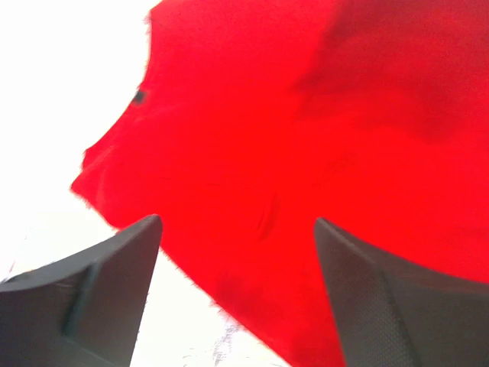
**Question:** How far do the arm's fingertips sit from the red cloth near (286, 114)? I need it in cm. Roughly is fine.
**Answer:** 10 cm

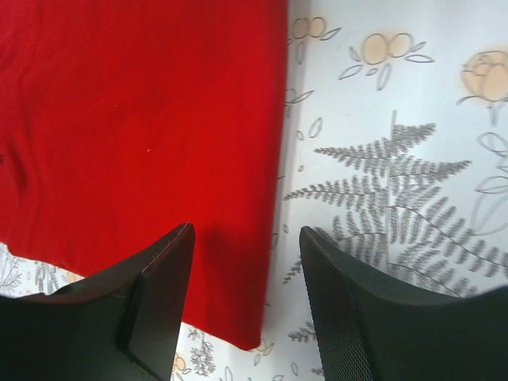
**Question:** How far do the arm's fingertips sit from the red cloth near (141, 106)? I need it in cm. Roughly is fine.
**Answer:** 10 cm

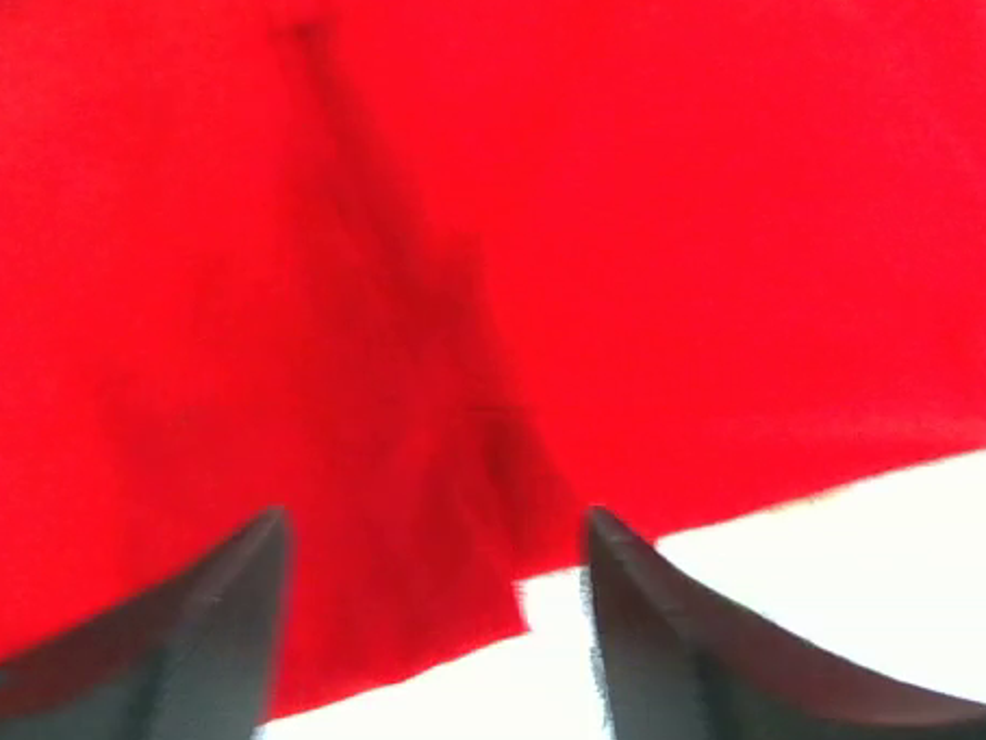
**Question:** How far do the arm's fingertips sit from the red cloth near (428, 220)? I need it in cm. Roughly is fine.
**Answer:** 8 cm

